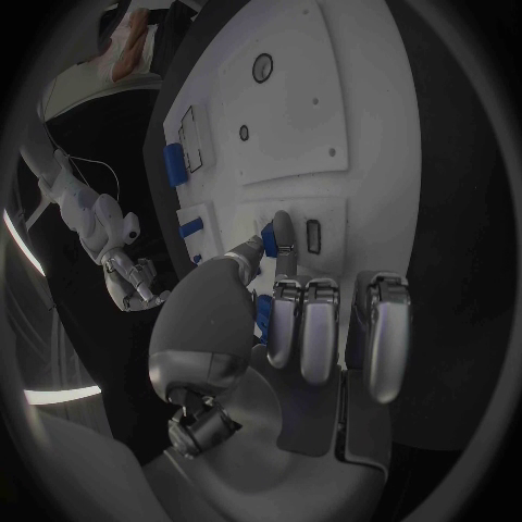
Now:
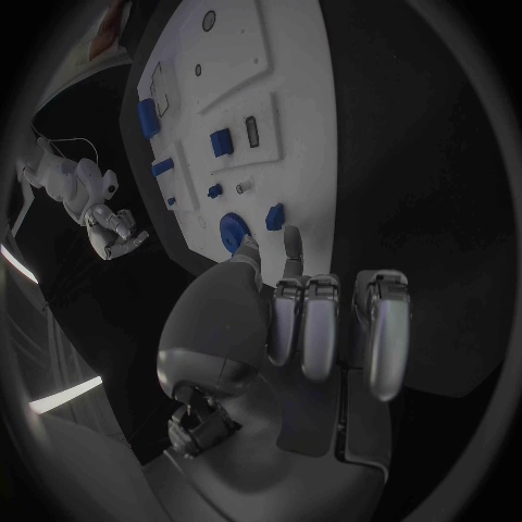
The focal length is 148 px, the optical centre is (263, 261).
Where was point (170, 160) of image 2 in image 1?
[199, 220]
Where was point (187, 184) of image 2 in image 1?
[219, 251]
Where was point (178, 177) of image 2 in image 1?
[208, 239]
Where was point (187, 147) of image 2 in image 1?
[221, 213]
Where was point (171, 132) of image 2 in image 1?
[202, 188]
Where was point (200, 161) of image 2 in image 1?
[237, 234]
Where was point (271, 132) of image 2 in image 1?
[337, 246]
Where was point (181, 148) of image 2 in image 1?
[213, 211]
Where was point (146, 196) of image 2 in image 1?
[166, 233]
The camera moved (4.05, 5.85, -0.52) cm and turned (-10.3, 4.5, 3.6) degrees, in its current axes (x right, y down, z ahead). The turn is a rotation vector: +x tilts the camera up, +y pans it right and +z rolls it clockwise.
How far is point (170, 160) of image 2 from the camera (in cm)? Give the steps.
In image 1: (199, 220)
Lens distortion: too large to triangulate
Depth by eye ≈ 20.3 cm
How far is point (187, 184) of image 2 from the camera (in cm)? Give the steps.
In image 1: (219, 251)
Lens distortion: too large to triangulate
Depth by eye ≈ 22.2 cm
